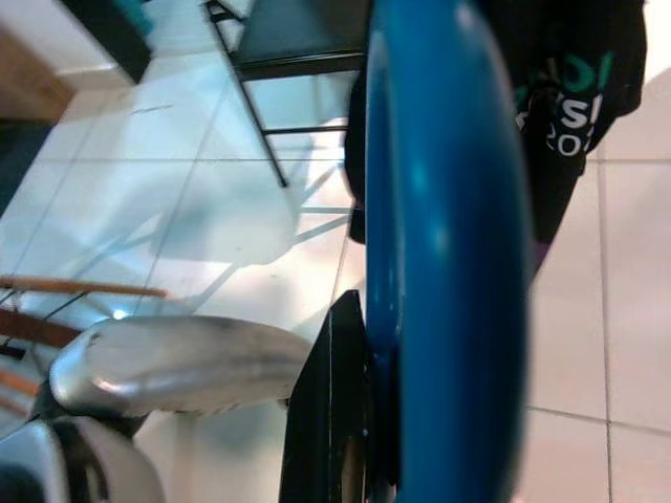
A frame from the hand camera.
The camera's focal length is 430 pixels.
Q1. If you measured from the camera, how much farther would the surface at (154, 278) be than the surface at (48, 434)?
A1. 85.9 cm.

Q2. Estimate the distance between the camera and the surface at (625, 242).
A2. 82.1 cm.

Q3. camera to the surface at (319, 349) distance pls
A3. 8.1 cm.

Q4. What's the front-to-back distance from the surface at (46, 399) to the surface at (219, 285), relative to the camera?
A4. 71.9 cm.

